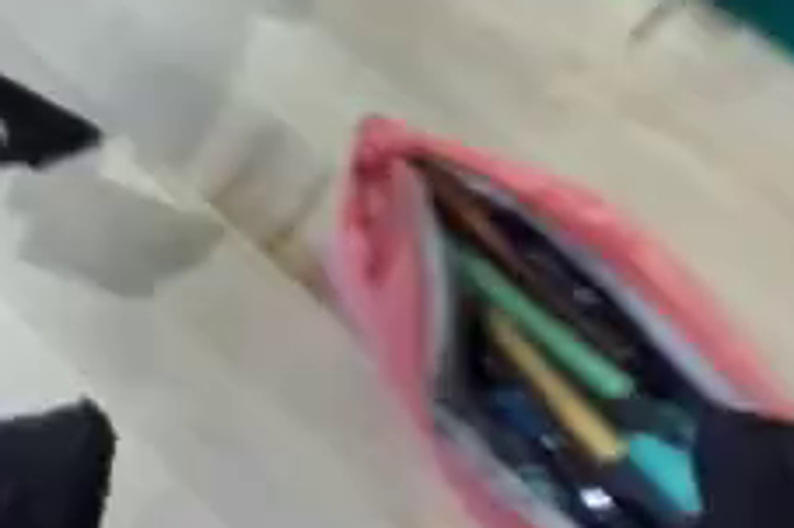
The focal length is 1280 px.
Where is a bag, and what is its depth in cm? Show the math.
Pixel: (554, 344)
Edge pixels: (442, 464), (689, 274)
Size in pixels = sqrt((689 - 442)**2 + (464 - 274)**2) = 312 px
Physical size ~ 10.6 cm
Distance from the camera = focal length * physical size / size in pixels = 1280 * 10.6 / 312 = 43.5 cm
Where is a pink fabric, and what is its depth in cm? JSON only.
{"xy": [372, 253], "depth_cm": 45.4}
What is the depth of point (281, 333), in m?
0.530
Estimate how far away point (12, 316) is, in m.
0.556
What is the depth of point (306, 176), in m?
0.545
